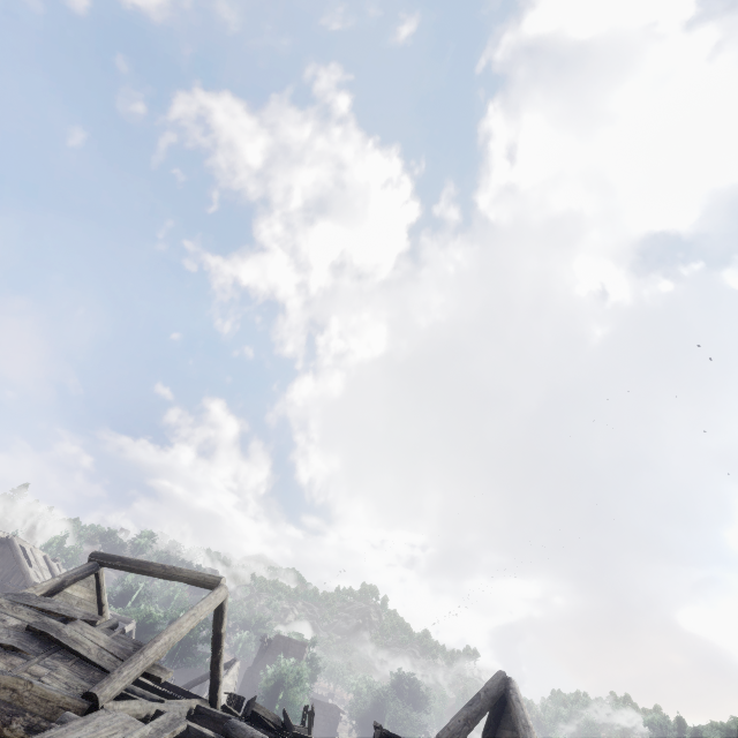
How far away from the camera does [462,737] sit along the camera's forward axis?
30.4 feet

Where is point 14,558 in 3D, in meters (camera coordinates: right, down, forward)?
(-29.62, 15.85, 30.83)

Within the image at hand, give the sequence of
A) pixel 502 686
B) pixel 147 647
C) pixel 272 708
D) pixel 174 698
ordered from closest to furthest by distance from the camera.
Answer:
pixel 147 647 → pixel 502 686 → pixel 174 698 → pixel 272 708

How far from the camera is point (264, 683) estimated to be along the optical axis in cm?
3469

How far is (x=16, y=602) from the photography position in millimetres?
9719

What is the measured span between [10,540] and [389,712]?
157 feet

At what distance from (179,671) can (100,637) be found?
149 feet

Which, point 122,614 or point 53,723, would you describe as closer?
point 53,723

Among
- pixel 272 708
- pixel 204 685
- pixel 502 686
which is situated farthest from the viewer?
pixel 204 685

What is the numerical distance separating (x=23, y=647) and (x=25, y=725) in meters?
1.99

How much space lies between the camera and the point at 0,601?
31.6 ft

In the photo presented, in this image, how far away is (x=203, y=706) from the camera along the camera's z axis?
471 inches

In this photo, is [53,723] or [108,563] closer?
[53,723]

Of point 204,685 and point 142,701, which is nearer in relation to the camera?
point 142,701

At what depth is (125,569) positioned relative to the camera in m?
12.8

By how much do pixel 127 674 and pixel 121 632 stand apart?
2207 millimetres

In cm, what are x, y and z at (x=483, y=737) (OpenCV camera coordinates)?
(350, 1124, 1126)

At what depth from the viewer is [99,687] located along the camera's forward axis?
7.39 meters

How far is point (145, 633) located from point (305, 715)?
31.4 meters

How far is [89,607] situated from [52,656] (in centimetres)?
564

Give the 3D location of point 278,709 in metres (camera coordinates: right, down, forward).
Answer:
(-8.55, 32.18, 34.84)

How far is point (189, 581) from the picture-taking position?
1234 centimetres

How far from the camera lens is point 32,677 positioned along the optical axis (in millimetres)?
7605
